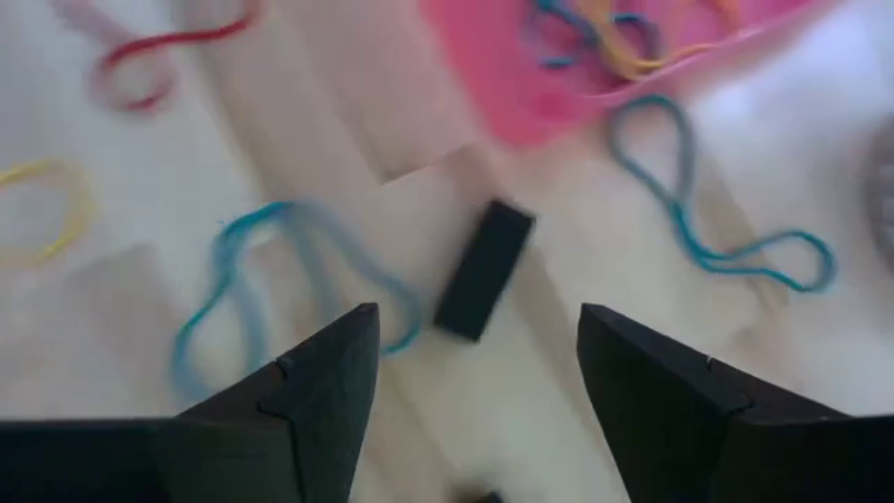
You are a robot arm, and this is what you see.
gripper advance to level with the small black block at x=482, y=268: 62 mm
